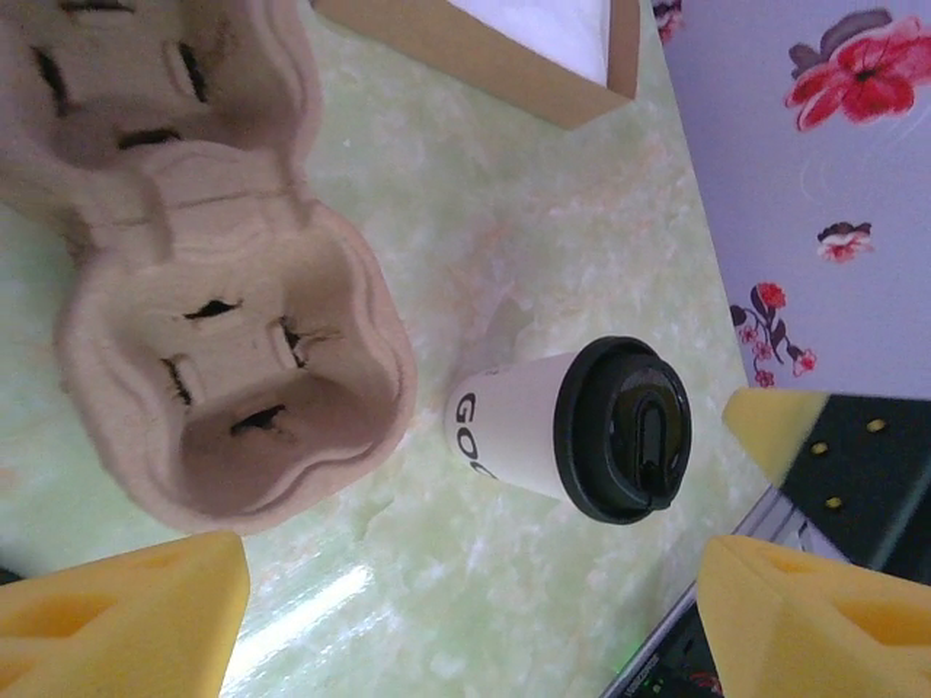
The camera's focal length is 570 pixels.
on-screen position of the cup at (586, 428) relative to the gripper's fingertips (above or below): above
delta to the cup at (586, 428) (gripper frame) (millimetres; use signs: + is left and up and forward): -50, -81, 135
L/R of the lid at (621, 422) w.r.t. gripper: right
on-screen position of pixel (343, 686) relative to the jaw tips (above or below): below
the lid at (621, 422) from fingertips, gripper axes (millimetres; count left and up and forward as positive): -66, -80, 138
